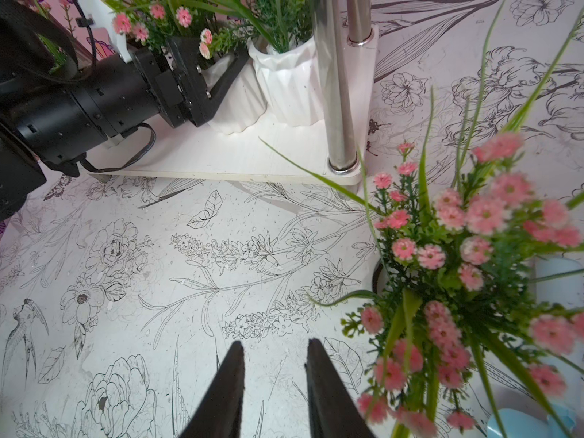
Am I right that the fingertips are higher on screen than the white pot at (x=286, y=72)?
no

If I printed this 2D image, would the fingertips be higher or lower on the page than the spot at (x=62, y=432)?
higher

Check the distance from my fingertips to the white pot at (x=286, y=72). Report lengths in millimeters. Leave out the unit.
215

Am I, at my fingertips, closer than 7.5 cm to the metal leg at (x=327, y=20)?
no

